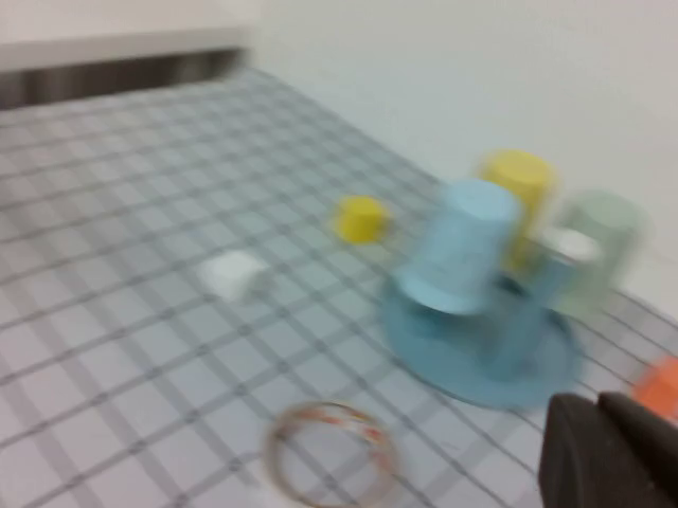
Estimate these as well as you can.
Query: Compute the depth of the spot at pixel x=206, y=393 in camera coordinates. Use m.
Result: 0.450 m
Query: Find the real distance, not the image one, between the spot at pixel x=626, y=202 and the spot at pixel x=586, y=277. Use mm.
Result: 67 mm
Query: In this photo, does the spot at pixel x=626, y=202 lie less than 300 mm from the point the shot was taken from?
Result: nope
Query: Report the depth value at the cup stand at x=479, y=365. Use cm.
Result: 53.6 cm
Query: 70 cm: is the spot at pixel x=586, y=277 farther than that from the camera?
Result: nope
